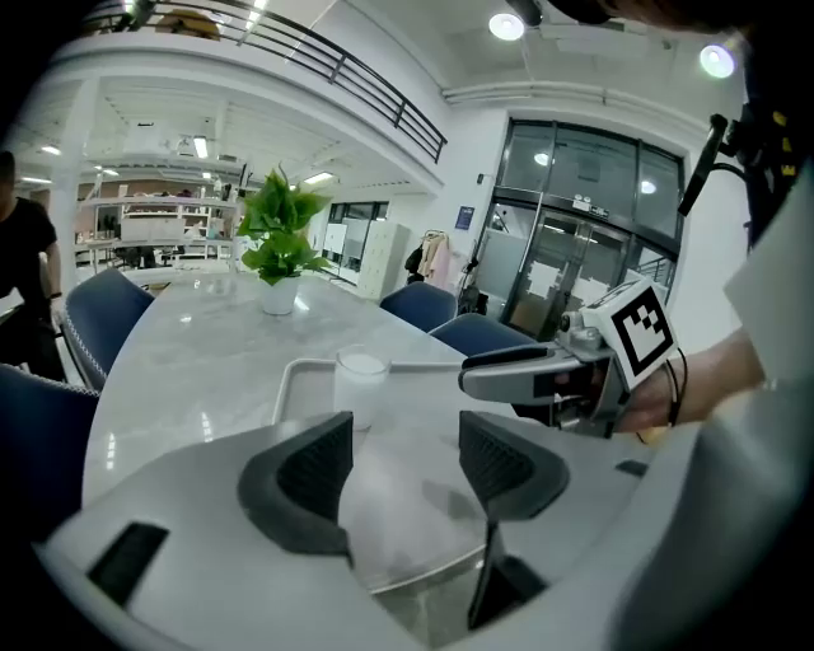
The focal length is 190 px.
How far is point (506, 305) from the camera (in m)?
3.282
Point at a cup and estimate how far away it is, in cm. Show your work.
Location: (360, 382)
Opposite edges: (335, 383), (378, 396)
Apparent size = √((378 - 335)² + (396 - 383)²) = 45 px
True size ≈ 4.5 cm
Depth = focal length · true size / apparent size = 190 · 4.5 / 45 = 19.0 cm
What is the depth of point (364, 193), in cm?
488.0
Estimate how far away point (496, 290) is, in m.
3.383
